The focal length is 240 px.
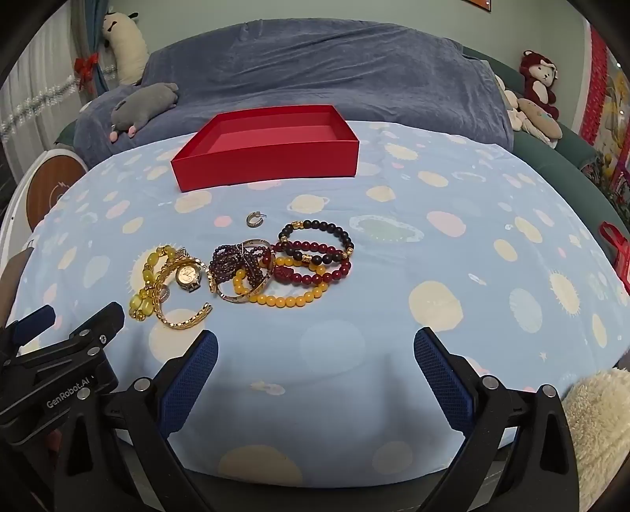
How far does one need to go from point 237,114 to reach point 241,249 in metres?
0.374

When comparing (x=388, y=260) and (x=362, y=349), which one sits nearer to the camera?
(x=362, y=349)

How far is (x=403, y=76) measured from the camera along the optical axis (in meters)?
0.924

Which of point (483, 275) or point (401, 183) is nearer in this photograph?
point (483, 275)

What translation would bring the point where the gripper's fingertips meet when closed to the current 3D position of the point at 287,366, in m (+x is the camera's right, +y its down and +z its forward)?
(-0.019, 0.027, 0.014)

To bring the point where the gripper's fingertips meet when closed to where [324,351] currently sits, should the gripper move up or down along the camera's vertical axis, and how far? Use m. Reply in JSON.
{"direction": "down", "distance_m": 0.019}

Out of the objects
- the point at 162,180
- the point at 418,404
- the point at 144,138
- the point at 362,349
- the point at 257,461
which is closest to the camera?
the point at 257,461

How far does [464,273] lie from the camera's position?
191 millimetres

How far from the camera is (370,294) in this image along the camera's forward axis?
180 millimetres

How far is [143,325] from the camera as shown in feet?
0.516

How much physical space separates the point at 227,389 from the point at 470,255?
0.777 ft

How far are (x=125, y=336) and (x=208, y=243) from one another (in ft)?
0.383

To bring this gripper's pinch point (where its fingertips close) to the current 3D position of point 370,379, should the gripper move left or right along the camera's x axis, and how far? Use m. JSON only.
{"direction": "right", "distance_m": 0.033}

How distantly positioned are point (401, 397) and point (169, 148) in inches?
22.91

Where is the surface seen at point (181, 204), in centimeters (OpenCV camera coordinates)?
(-16.8, -7.6, 26.6)

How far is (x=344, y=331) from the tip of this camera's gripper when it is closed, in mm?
37

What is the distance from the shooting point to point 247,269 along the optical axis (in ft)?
0.593

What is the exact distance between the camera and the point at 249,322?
16.4 centimetres

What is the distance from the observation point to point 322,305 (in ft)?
0.572

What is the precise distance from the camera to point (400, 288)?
184 mm

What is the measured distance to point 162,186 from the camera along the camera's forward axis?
303 millimetres

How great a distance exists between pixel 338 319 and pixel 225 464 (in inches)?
4.87

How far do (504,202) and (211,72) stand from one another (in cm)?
152.2

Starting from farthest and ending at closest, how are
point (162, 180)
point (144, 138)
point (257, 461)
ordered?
1. point (144, 138)
2. point (162, 180)
3. point (257, 461)

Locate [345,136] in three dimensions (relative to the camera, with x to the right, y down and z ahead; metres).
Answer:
(0.043, -0.193, 0.331)

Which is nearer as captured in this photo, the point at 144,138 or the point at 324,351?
the point at 324,351

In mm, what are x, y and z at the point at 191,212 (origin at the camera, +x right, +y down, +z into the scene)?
(-145, -62, 253)
